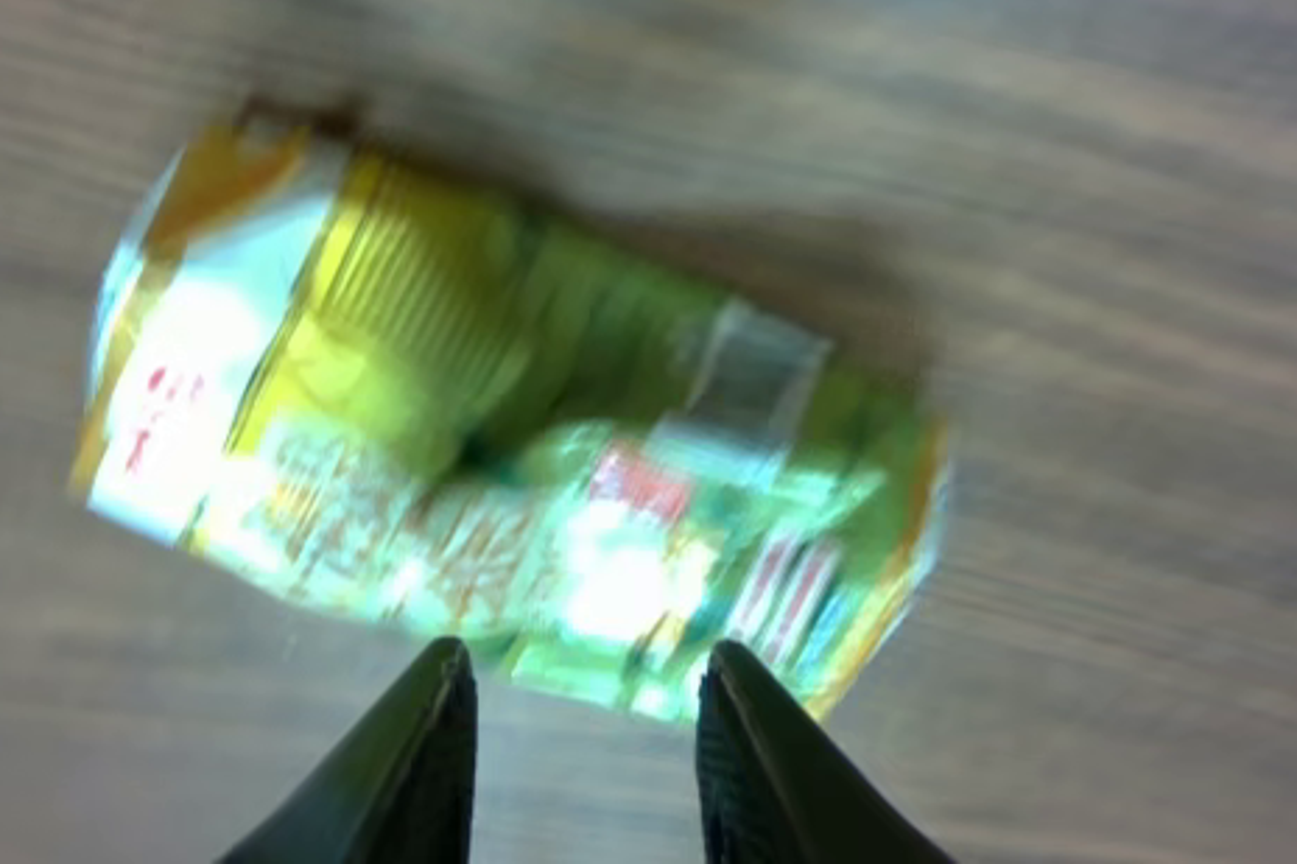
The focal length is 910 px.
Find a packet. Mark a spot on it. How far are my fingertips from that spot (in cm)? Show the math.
Where the fingertips would meet: at (579, 689), depth ≈ 9.5 cm
Packet: at (443, 415), depth ≈ 13.7 cm
Ahead = object depth − fingertip depth = 13.7 − 9.5 = 4.2 cm
Right of the fingertips ≈ -2.1 cm
Down from the fingertips ≈ -2.6 cm
Total distance = √(ahead² + right² + down²) = √(4.2² + (-2.1)² + (-2.6)²) = 5.4 cm
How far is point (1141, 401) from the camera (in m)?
0.158
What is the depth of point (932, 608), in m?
0.185
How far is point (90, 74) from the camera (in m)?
0.152
